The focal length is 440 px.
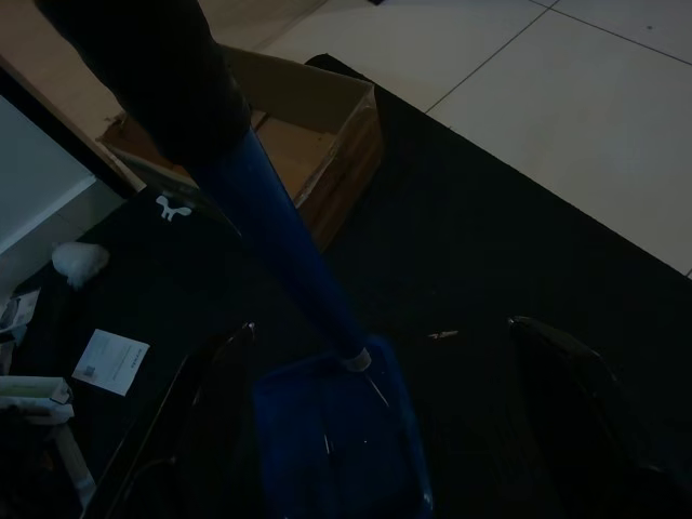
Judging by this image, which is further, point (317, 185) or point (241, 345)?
point (317, 185)

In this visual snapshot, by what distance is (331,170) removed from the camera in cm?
68.4

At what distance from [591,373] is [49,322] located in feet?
3.12

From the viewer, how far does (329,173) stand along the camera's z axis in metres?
0.68

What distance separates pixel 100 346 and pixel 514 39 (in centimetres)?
114.5

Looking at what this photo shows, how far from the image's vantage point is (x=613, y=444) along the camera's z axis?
6.8cm

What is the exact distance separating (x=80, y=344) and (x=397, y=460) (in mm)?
594

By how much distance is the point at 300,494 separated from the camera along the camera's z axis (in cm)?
61.8

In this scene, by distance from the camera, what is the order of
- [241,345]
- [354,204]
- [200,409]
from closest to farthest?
1. [200,409]
2. [241,345]
3. [354,204]

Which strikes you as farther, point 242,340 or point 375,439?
point 375,439

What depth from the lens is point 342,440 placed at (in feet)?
2.10

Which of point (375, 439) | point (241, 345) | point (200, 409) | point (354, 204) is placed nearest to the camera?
point (200, 409)

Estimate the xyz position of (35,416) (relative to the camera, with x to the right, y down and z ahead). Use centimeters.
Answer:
(-51.6, 27.8, 73.3)

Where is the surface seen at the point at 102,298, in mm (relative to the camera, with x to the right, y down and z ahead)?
(-453, 88, 825)

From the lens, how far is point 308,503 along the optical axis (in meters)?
0.61

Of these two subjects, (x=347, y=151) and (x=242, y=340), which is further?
(x=347, y=151)

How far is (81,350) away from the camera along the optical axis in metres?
0.78

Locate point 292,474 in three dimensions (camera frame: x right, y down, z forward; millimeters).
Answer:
(-70, 324, 632)

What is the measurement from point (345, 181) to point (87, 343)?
550mm

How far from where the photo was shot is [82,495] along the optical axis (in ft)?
2.24

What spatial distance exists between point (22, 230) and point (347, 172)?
64.2cm

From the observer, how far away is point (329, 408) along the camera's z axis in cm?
66.6

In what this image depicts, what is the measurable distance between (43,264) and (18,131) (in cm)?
29.3
